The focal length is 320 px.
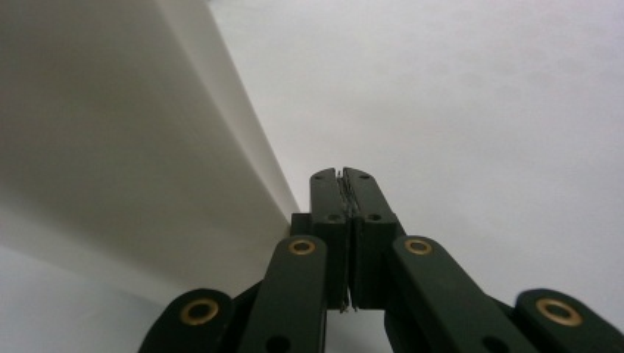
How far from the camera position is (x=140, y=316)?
0.349 ft

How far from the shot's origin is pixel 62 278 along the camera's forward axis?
13.9 cm

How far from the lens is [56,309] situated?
13.2 centimetres

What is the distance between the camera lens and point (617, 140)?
0.138 m

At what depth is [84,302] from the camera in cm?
13.2

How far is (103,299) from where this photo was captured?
0.125 meters

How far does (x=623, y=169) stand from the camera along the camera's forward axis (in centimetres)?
13.1

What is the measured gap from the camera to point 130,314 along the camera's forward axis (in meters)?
0.108

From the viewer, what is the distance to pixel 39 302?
134 millimetres
